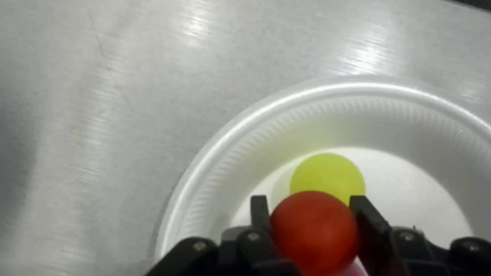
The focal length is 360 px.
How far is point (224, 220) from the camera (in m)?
0.211
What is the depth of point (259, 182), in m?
0.215
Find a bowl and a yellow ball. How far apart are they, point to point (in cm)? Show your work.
Bowl: pixel (230, 171), depth ≈ 20.2 cm
Yellow ball: pixel (327, 172), depth ≈ 21.0 cm
Offset across the image ≈ 5.6 cm
Depth offset = 21.0 - 20.2 = 0.8 cm
Distance = sqrt(offset across the image^2 + depth offset^2) = sqrt(5.6^2 + 0.8^2) = 5.7 cm
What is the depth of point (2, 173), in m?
0.220
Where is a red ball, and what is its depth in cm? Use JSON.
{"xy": [315, 235], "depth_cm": 14.4}
